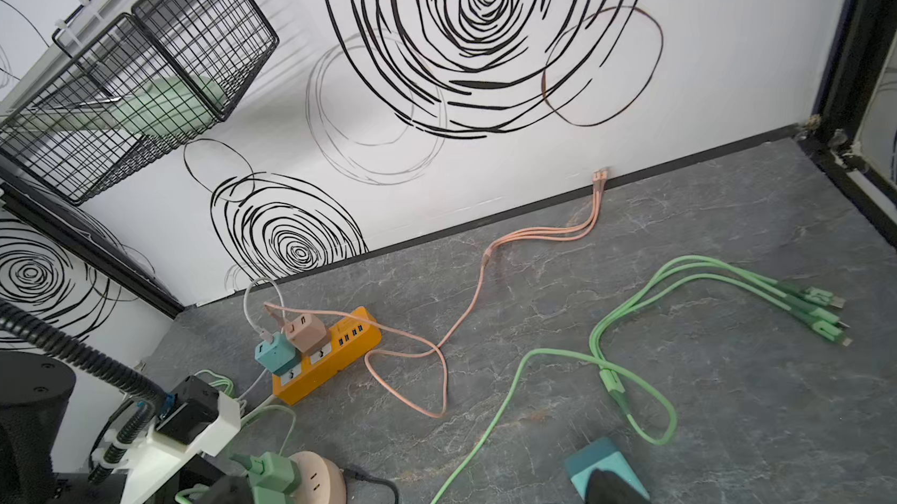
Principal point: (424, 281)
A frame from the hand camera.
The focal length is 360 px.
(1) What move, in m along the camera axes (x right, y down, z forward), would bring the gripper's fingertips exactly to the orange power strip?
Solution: -0.079, 0.015, 0.376
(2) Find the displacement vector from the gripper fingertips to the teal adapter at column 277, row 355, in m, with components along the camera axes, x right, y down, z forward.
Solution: -0.182, 0.037, 0.375
